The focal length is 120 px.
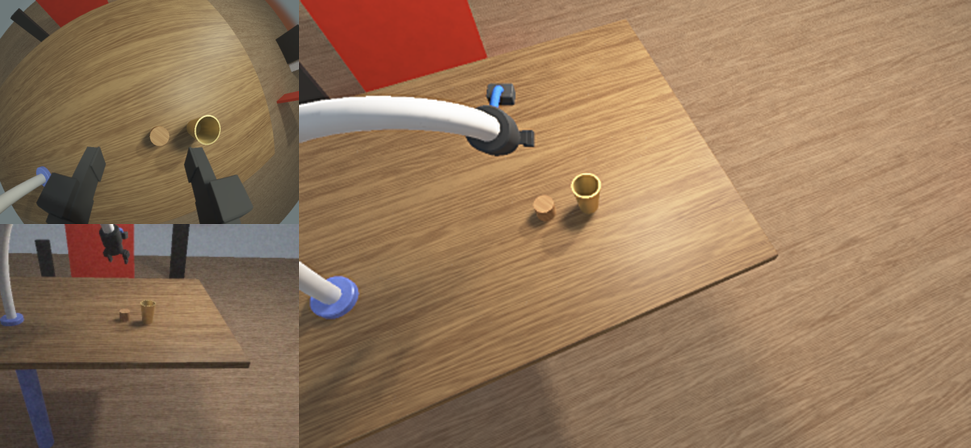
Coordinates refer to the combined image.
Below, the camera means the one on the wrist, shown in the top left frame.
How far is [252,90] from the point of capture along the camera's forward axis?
34.2cm

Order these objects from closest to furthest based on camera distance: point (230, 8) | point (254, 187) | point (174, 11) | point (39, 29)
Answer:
point (174, 11) < point (39, 29) < point (254, 187) < point (230, 8)

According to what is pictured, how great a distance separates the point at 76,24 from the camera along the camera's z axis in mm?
361

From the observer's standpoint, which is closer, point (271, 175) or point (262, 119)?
point (262, 119)

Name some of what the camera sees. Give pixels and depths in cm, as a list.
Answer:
- cup [204, 129]: 30.9 cm
- cylinder [159, 136]: 29.2 cm

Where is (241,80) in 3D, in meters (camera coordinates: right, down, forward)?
(0.327, -0.111, 0.344)

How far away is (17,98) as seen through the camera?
34.4cm

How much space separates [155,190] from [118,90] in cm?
32.1

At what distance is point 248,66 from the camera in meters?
0.348

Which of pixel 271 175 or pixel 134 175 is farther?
pixel 271 175

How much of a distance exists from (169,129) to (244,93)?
0.297m

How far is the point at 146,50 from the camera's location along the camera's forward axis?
350mm

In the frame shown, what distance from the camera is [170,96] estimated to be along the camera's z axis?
34.1cm

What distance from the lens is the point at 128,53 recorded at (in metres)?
0.349

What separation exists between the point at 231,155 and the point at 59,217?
1.458 feet

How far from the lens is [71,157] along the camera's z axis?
330 millimetres

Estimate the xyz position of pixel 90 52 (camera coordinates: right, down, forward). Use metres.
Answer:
(-0.198, -0.200, 0.351)

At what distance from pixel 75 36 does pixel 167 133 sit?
48.4 centimetres
